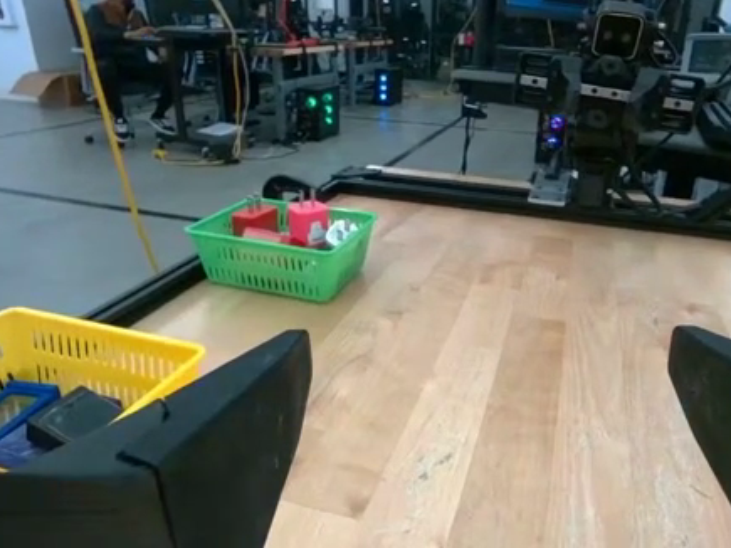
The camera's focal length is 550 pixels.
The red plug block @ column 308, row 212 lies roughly 44 cm from the fingertips.
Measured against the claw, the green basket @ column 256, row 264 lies left.
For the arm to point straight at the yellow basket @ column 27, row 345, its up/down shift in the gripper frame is 12 cm down.
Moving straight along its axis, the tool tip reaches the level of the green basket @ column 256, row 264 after 37 cm.
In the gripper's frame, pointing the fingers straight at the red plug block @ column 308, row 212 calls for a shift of 14 cm left and 9 cm down.
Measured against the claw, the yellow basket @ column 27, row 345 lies left.
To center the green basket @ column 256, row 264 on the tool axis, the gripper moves 18 cm left and 13 cm down.
